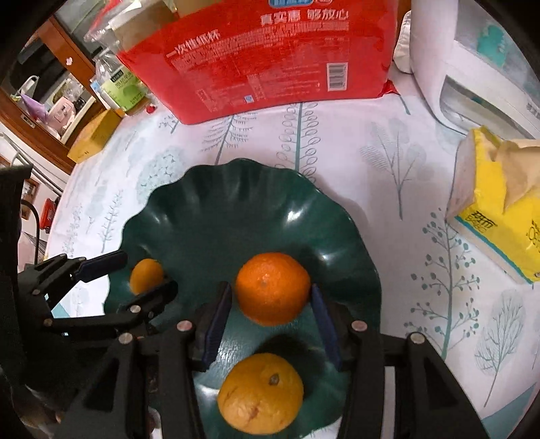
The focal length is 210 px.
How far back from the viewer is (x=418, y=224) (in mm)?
137

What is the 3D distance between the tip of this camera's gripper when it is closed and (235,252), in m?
0.046

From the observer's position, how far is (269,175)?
0.153 m

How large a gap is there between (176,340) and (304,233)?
0.107 metres

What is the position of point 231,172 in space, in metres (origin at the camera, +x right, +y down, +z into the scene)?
(-0.033, -0.050, 0.164)

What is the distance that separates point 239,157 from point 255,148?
0.065 ft

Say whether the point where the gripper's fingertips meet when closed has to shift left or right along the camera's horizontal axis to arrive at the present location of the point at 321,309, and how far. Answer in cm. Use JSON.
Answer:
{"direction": "right", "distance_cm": 2.3}

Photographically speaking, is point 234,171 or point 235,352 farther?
point 234,171

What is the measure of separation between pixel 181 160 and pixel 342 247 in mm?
202

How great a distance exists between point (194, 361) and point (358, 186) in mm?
165

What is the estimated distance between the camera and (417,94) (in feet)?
0.581

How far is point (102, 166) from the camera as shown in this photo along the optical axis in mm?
287

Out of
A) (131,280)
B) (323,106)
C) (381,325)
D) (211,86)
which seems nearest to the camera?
(381,325)

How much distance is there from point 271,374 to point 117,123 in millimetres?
551

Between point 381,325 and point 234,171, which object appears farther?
point 234,171

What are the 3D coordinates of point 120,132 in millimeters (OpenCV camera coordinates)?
(-323, -214, 315)

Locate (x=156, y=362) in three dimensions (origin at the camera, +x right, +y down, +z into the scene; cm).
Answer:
(-4.6, 5.2, 6.1)

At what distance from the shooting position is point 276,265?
0.367 ft

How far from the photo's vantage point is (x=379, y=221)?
0.480 feet

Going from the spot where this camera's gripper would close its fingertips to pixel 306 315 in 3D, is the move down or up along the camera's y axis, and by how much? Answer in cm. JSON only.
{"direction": "down", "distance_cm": 2.0}

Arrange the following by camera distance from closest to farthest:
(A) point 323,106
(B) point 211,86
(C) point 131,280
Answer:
(C) point 131,280
(B) point 211,86
(A) point 323,106

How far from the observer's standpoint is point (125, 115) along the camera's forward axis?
0.341 metres

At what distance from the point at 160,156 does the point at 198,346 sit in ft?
0.831

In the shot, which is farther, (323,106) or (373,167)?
(323,106)

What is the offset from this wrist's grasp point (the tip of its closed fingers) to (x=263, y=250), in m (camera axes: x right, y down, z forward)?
(-0.007, -0.023, 0.024)

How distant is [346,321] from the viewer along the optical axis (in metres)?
0.080

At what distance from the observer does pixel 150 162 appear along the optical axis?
0.778 ft
